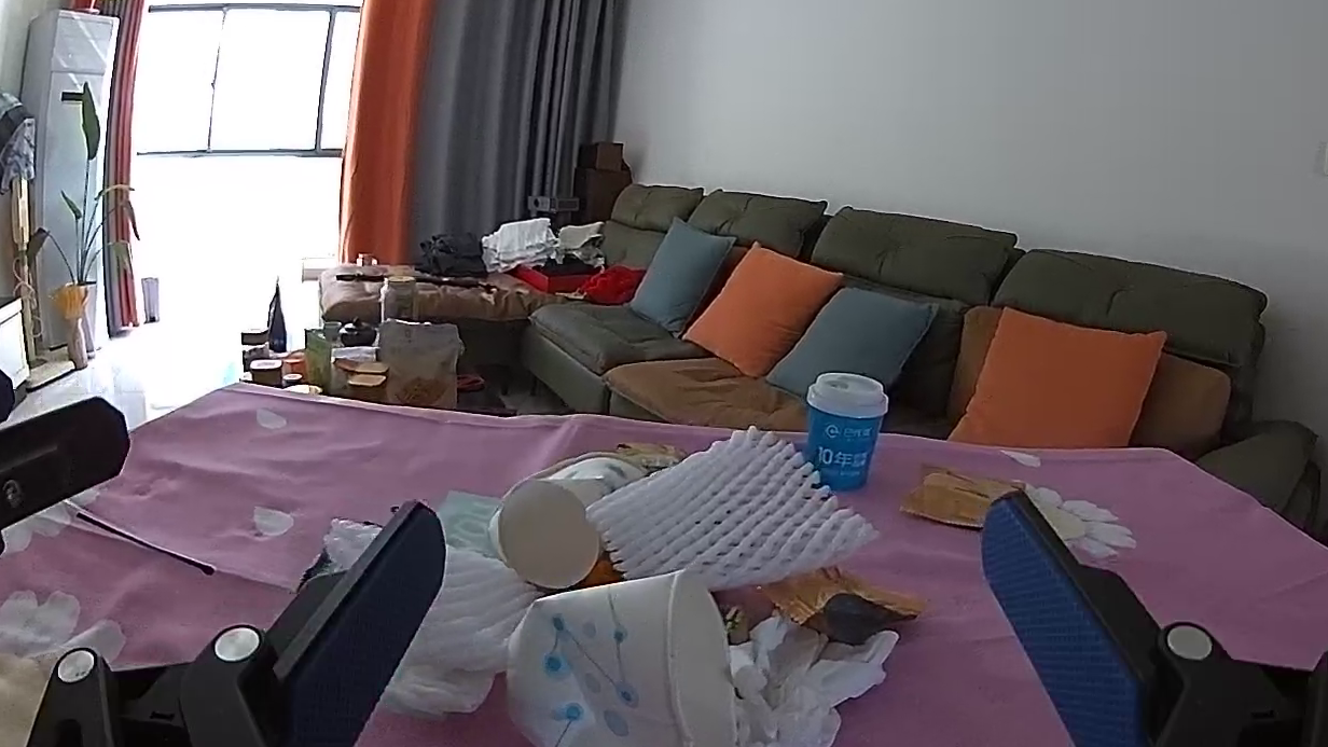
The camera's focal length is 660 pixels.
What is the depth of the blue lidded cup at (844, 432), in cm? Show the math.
Real size ≈ 5.3 cm
Opposite edges: (807, 432), (880, 433)
Apparent size = √((880 - 807)² + (433 - 432)²) = 73 px
Depth = focal length · real size / apparent size = 660 · 5.3 / 73 = 47.9 cm
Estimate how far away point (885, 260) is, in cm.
198.4
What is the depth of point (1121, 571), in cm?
34.9
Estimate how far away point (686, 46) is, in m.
3.453
